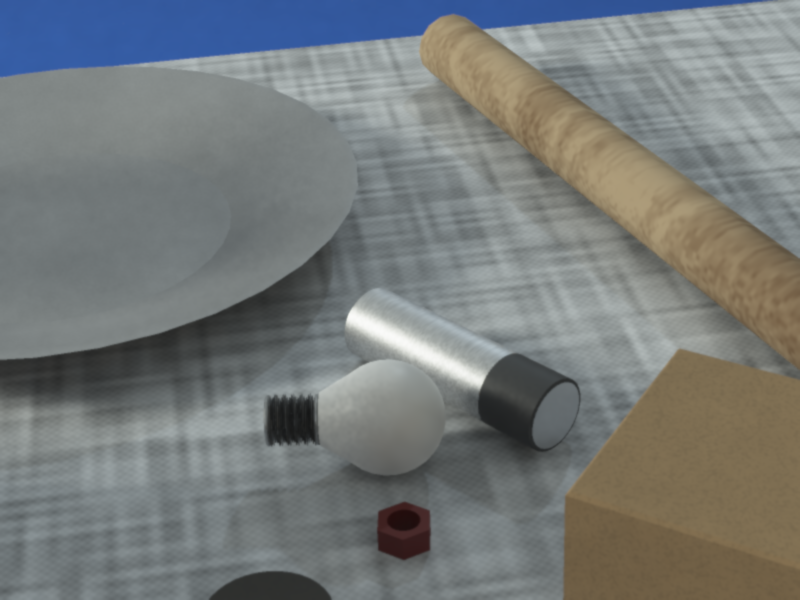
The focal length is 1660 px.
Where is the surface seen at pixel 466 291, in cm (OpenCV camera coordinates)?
(2.0, -0.3, 51.0)

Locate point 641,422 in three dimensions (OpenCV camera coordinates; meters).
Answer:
(0.049, 0.025, 0.335)

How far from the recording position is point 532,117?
568 millimetres

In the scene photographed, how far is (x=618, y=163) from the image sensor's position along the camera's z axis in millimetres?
528

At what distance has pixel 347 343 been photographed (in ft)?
1.549

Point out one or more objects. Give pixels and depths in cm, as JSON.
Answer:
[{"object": "nut", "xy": [404, 530], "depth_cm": 41.4}]

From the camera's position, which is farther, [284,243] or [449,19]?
[449,19]

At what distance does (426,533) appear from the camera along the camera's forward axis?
1.323 ft

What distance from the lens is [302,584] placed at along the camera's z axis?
1.169ft

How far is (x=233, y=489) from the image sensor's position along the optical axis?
1.414ft

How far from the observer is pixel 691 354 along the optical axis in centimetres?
35.5

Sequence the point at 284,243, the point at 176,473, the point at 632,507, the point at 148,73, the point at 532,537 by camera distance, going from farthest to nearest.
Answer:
the point at 148,73 > the point at 284,243 > the point at 176,473 > the point at 532,537 > the point at 632,507

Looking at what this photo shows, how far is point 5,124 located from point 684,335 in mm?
265

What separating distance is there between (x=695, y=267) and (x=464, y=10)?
2.500m

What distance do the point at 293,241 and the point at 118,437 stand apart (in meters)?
0.091

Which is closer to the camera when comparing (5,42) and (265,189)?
(265,189)

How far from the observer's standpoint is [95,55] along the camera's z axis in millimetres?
2830
